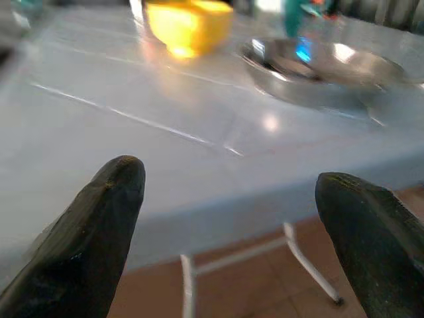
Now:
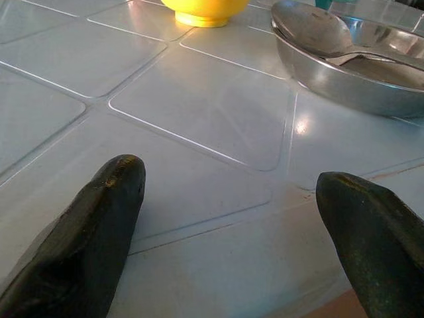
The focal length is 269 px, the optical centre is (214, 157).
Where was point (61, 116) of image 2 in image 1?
[79, 116]
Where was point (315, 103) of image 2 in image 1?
[267, 103]
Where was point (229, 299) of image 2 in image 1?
[173, 204]
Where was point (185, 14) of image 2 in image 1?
[177, 47]
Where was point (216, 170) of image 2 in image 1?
[180, 143]
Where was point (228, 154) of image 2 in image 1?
[190, 134]
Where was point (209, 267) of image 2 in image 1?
[163, 190]
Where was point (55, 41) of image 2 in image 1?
[78, 70]
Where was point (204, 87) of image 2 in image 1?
[183, 95]
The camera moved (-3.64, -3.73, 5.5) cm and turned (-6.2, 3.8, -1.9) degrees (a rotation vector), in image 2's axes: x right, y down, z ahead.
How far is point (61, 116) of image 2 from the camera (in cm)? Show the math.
In image 1: (79, 116)
Lens distortion: small
Corrected for the turn = (79, 116) rotated by (6.2, -3.8, 1.9) degrees = (54, 78)
Shift in y = 78 - 116 = -38 px
Pixels from centre = 78 - 157 = -79 px
Depth = (focal length * move down - pixels from centre * move ahead) / shift = (269 * (-3.73) - (-79) * 5.5) / (-38) = (-1003.37 - (-434.5)) / (-38) = -568.87 / (-38) = 15.0 cm
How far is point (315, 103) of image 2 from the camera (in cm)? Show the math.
In image 1: (267, 103)
Lens distortion: small
Corrected for the turn = (267, 103) rotated by (6.2, -3.8, 1.9) degrees = (252, 74)
Shift in x = 252 - 315 = -63 px
Pixels from centre = 252 - 214 = 38 px
Depth = (focal length * move right - pixels from centre * move ahead) / shift = (269 * (-3.64) - 38 * 5.5) / (-63) = (-979.16 - 209) / (-63) = -1188.16 / (-63) = 18.9 cm
